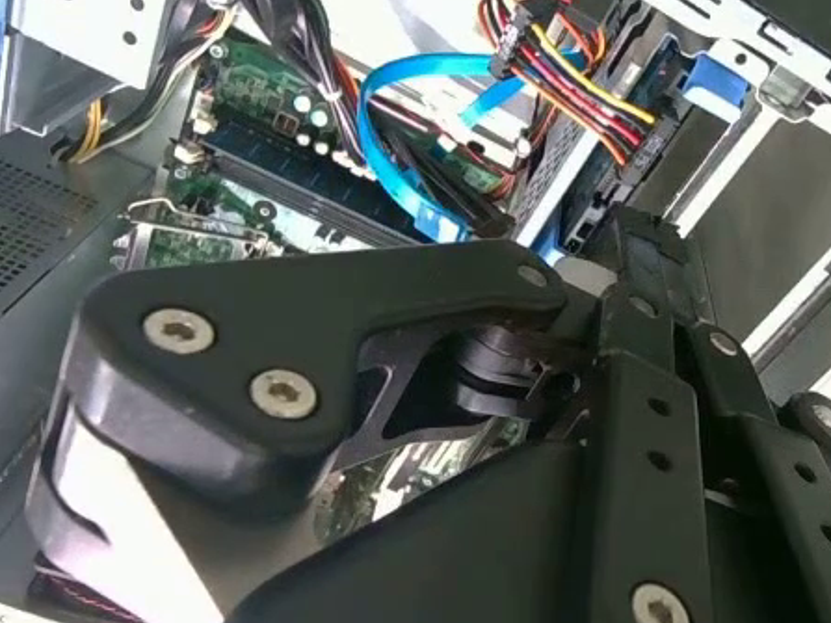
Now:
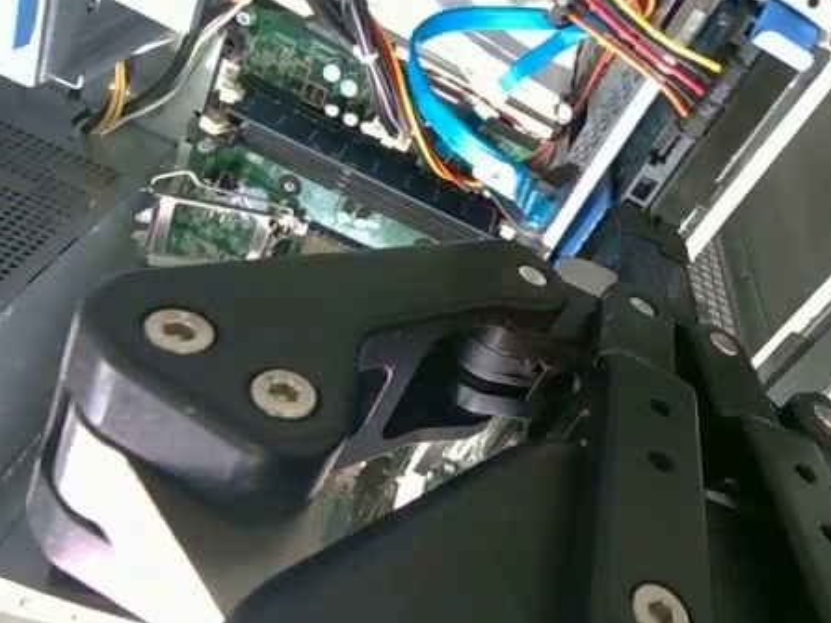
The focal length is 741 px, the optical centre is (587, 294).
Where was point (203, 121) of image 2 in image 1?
[178, 151]
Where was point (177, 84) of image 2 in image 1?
[152, 115]
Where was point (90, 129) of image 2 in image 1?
[68, 157]
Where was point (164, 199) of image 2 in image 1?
[141, 226]
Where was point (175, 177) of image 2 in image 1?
[152, 204]
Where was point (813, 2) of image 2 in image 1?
[740, 59]
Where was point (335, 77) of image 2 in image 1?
[306, 107]
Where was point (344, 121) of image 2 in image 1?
[316, 150]
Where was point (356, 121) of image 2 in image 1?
[327, 150]
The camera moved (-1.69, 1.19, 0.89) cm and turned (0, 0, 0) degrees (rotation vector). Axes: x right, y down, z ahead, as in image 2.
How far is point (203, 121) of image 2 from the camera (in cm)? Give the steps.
Same point in image 1: (178, 151)
Lens distortion: small
Corrected for the turn = (178, 151) rotated by (0, 0, 0) degrees = (178, 151)
Parallax in y = 151 - 121 = 30 px
Pixels from centre = 151 - 294 = -143 px
Depth = (focal length * move down - pixels from centre * move ahead) / parallax = (741 * 1.19 - (-143) * 0.89) / 30 = (881.79 - (-127.27)) / 30 = 1009.06 / 30 = 33.6 cm
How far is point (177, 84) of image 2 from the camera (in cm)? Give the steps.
Same point in image 1: (152, 115)
Lens distortion: small
Corrected for the turn = (152, 115) rotated by (0, 0, 0) degrees = (152, 115)
Parallax in y = 115 - 84 = 31 px
Pixels from centre = 115 - 294 = -179 px
Depth = (focal length * move down - pixels from centre * move ahead) / parallax = (741 * 1.19 - (-179) * 0.89) / 31 = (881.79 - (-159.31)) / 31 = 1041.1 / 31 = 33.6 cm
